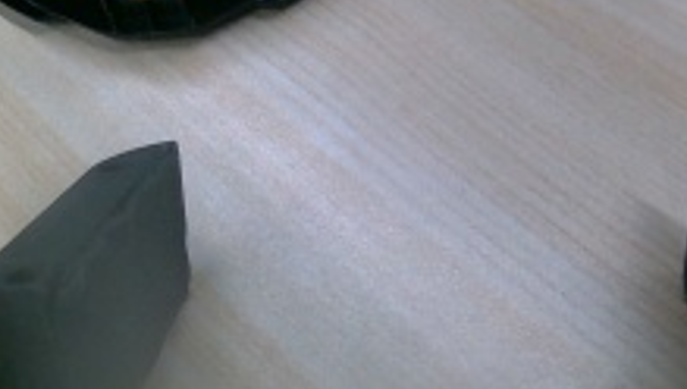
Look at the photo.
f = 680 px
<question>How far off is the spot at [556, 274] from whoever took this picture? Report lengths in centimeters. Number only.</question>
<answer>10.6</answer>
<question>depth of the spot at [76, 261]
Report lengths in centimeters. Number only.</question>
<answer>6.7</answer>
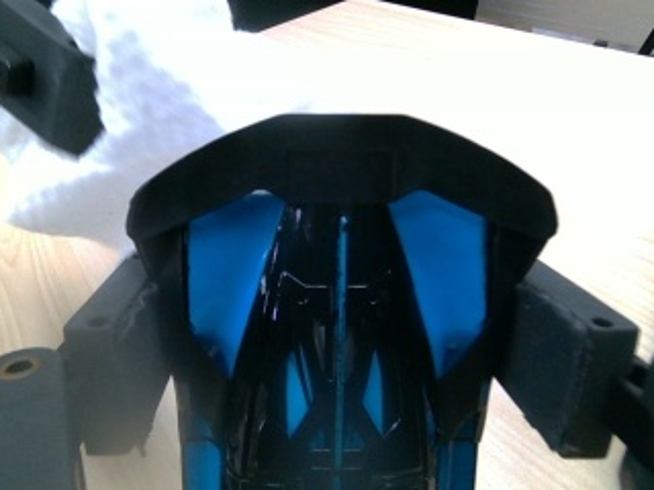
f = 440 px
<question>How far off is the spot at [397, 309] from whoever took this picture? Report lengths in centimeters. Number only.</question>
<answer>8.1</answer>
<question>depth of the wipe at pixel [160, 92]
Report lengths in centimeters. Number only.</question>
<answer>8.6</answer>
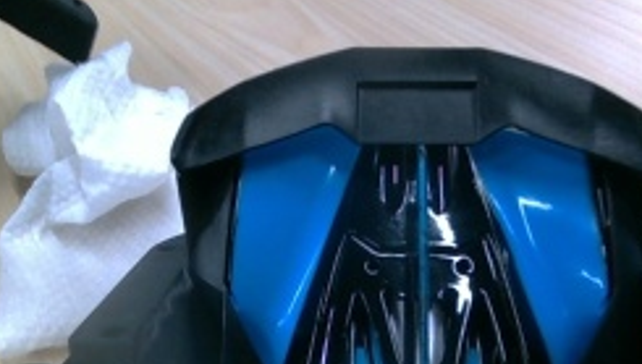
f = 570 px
<question>How far off is the spot at [483, 17] from whoever took this picture? Report lengths in centimeters. Number only.</question>
<answer>28.2</answer>
<question>depth of the blue-and-black toy car at pixel [415, 273]
Report lengths in centimeters. Number only.</question>
<answer>7.4</answer>
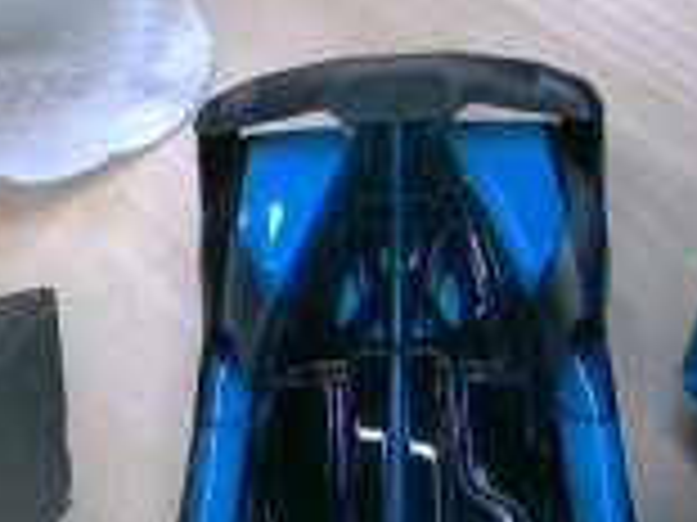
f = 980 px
<question>How far off is the spot at [636, 195] from whoever took this picture? Report lengths in centimeters. Number only.</question>
<answer>19.2</answer>
<question>depth of the spot at [92, 344]
Report lengths in centimeters. Number only.</question>
<answer>18.3</answer>
